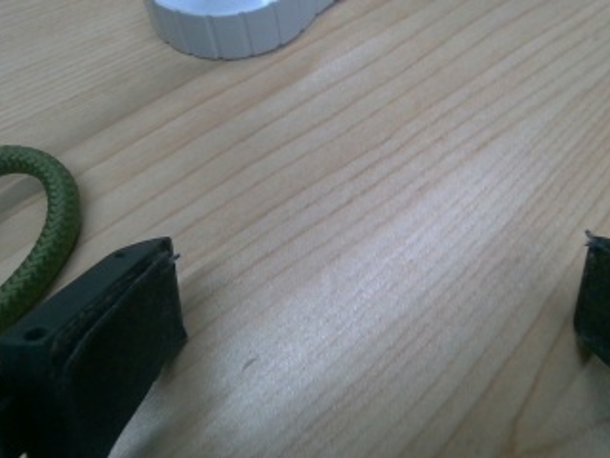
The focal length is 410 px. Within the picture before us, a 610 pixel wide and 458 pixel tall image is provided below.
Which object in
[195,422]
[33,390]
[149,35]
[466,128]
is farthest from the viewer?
[149,35]

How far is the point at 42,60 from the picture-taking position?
14.0 cm

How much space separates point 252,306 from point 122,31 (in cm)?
10.9

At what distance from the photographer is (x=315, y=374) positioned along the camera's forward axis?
92 millimetres

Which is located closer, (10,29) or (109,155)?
(109,155)

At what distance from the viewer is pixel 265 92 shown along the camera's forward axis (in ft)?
0.423

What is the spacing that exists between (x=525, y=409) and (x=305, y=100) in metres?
0.100

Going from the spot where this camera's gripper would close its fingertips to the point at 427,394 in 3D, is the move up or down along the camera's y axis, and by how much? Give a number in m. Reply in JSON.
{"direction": "down", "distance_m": 0.030}

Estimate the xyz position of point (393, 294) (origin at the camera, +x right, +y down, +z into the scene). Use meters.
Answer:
(0.022, 0.016, 0.099)

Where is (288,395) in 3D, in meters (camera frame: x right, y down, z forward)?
(-0.003, 0.036, 0.090)

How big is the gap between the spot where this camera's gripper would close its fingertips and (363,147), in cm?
3.0

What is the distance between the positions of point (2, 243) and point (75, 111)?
0.146 ft

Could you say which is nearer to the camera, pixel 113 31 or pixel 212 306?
pixel 212 306

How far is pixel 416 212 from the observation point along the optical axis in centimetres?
10.8

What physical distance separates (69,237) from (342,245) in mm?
68

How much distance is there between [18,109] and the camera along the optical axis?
0.432ft

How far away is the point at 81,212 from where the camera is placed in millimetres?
114

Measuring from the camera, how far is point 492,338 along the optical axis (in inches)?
3.64

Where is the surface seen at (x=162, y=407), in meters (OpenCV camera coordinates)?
(-0.031, 0.039, 0.091)

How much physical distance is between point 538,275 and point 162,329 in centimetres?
8.7

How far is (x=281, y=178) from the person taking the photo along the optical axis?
4.53 inches

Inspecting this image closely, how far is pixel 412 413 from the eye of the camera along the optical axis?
87 mm

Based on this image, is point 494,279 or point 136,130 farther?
point 136,130

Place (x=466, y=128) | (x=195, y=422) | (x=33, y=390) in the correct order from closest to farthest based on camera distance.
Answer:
(x=33, y=390) → (x=195, y=422) → (x=466, y=128)

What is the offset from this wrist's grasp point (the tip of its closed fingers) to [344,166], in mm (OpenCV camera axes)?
(-7, -24, 4)

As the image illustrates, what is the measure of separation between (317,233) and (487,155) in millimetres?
54

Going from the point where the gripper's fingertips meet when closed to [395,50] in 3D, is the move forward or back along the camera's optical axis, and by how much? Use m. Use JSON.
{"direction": "forward", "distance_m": 0.023}
